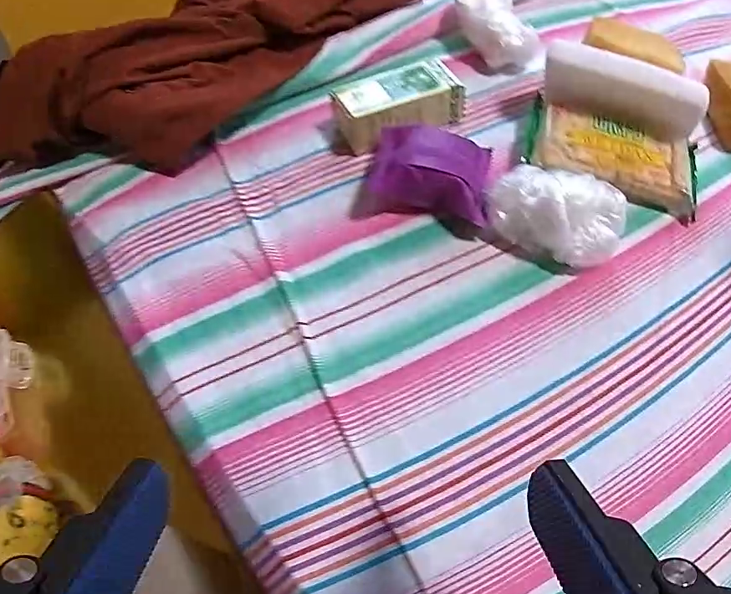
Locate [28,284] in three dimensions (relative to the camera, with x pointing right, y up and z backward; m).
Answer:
(-0.198, 0.009, -0.254)

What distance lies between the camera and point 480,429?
204 mm

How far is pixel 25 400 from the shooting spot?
229 millimetres

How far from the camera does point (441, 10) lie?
0.344 meters

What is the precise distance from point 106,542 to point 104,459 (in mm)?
156

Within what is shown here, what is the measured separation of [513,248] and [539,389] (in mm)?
74

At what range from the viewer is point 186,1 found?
501 millimetres

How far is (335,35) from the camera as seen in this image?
1.072 ft

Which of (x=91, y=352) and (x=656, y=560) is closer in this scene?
(x=656, y=560)

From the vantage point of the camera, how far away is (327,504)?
19.3 cm

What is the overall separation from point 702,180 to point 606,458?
7.46 inches

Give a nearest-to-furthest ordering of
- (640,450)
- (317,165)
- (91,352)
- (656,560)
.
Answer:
(656,560)
(640,450)
(91,352)
(317,165)

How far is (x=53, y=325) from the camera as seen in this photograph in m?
0.250

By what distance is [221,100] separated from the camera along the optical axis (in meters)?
0.285

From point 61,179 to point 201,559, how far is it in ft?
0.918

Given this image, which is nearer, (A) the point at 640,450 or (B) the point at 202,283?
(A) the point at 640,450

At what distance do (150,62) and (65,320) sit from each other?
170 millimetres

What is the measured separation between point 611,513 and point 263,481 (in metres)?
0.146

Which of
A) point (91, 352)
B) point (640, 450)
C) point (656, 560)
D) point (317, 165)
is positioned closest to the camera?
point (656, 560)

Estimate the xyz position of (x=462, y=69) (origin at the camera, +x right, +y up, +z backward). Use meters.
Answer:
(0.066, 0.155, -0.322)

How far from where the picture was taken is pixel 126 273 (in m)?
0.259

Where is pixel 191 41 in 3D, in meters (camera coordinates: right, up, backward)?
(-0.118, 0.177, -0.307)
